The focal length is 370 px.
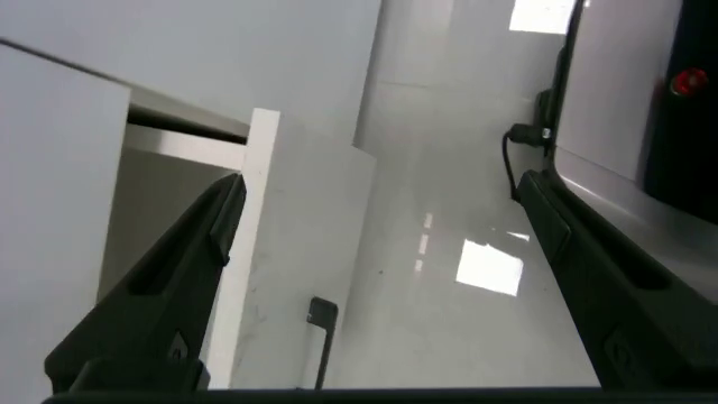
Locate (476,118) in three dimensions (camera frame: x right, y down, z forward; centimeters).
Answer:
(21.6, -17.3, 67.9)

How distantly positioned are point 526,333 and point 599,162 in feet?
1.162

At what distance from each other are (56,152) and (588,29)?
540 mm

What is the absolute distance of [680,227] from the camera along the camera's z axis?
42.4cm

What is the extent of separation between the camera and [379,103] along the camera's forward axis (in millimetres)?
732

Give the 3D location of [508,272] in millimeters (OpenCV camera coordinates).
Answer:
(270, 110, 665)

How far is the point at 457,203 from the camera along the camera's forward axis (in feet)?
2.261

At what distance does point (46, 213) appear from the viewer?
0.199 meters

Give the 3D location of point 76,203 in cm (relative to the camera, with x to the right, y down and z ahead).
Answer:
(-16.6, -0.5, 21.2)

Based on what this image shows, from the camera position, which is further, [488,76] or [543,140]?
[488,76]

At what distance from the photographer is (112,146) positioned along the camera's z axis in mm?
224

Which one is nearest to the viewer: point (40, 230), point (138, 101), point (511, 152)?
point (40, 230)

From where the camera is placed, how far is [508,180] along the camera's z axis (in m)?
0.668

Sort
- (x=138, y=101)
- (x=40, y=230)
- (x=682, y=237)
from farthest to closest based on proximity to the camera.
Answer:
(x=682, y=237), (x=138, y=101), (x=40, y=230)

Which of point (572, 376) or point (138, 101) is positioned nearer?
point (138, 101)

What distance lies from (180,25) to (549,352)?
0.716m

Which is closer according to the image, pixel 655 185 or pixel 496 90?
pixel 655 185

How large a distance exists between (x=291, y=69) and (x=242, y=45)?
75 millimetres

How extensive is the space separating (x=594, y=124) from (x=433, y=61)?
0.341 m

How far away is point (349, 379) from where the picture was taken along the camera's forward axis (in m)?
0.725

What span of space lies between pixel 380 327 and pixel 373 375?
0.330 ft

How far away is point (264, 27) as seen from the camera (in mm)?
323

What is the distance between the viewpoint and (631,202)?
435mm
